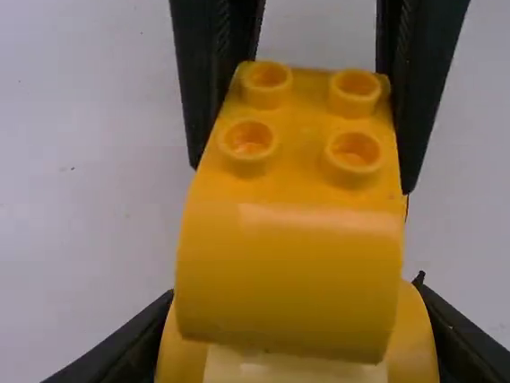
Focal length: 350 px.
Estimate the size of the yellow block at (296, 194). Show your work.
Actual span: about 5.2 cm
Endpoints: (278, 351), (311, 70)
Span in pixels = sqrt((311 - 278)^2 + (351 - 70)^2) = 283 px
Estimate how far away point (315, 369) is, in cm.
6.0
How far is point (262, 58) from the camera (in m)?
0.174
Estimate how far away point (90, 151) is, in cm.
13.9
